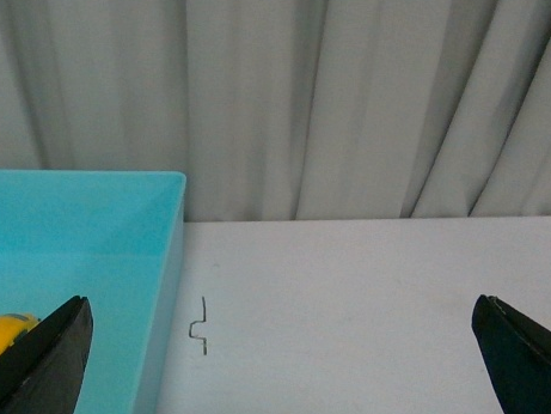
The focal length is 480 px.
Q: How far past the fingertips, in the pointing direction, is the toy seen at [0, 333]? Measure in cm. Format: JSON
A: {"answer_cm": 19.0}
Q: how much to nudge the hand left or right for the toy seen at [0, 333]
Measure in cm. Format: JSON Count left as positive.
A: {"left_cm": 18.9}
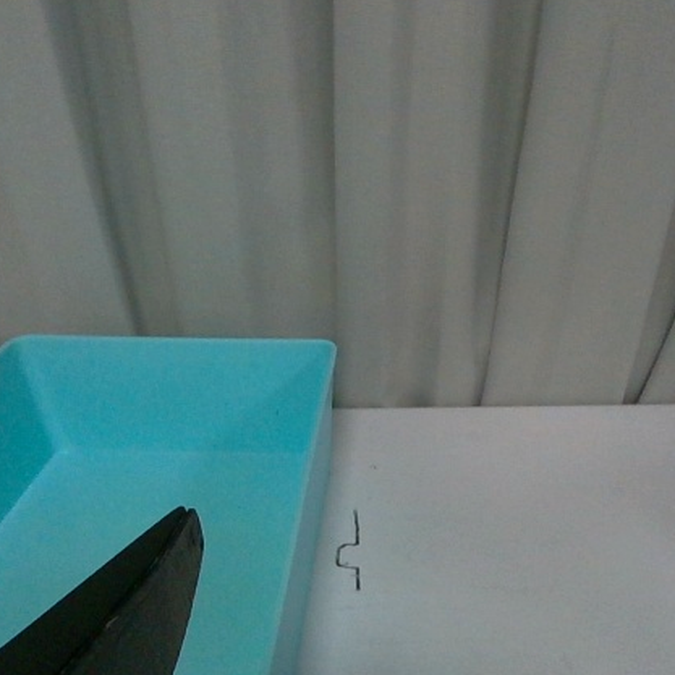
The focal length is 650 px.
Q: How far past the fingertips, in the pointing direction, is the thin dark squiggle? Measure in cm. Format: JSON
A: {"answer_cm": 24.4}
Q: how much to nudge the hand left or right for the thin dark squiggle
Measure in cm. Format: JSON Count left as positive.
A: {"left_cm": 3.4}
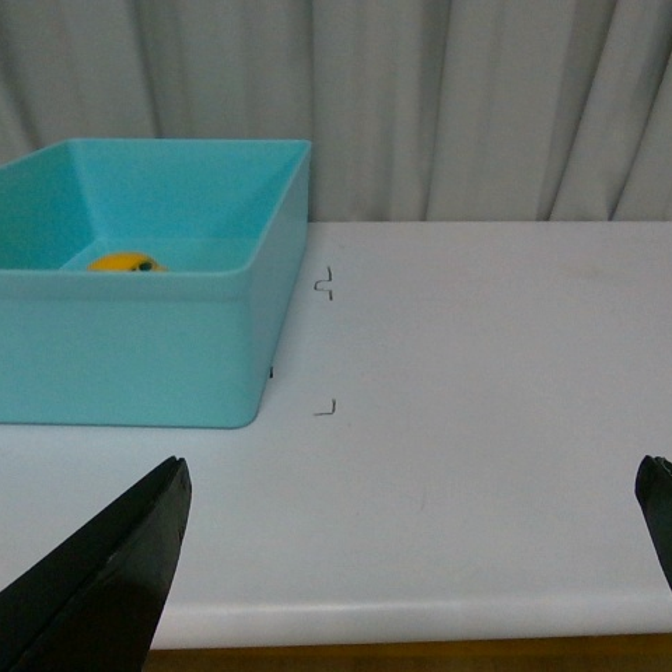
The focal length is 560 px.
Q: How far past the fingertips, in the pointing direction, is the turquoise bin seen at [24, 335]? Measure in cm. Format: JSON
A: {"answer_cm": 19.2}
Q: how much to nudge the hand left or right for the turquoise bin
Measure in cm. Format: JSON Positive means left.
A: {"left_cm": 19.2}
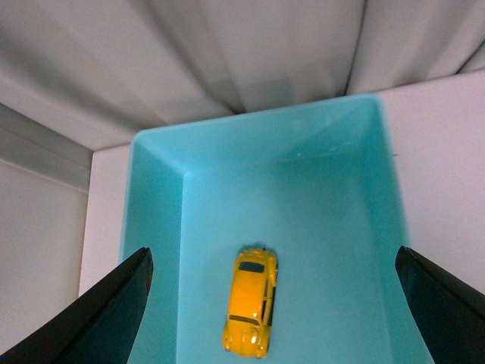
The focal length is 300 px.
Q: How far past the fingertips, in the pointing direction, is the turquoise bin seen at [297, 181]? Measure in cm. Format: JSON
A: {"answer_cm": 23.2}
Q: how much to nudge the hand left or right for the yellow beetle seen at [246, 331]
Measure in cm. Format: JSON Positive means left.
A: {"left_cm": 0.4}
